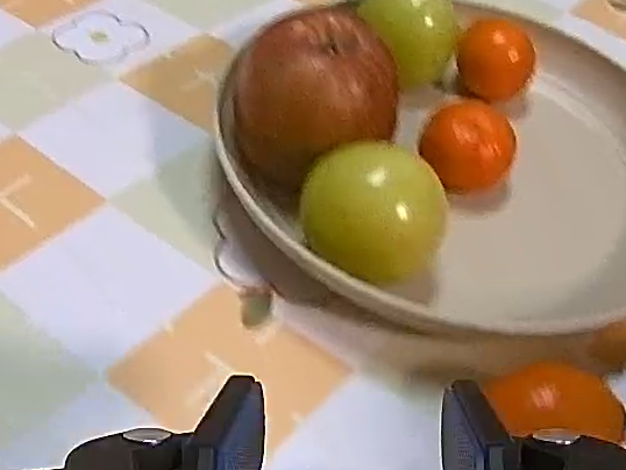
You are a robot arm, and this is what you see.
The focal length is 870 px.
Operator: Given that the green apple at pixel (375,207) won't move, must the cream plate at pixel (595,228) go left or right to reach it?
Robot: Left
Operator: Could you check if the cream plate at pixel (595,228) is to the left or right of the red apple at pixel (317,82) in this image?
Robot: Right
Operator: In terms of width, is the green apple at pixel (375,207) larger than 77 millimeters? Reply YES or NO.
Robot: NO
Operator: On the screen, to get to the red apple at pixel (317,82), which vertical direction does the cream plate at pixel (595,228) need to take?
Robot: Up
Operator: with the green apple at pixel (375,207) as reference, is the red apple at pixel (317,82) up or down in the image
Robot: Up
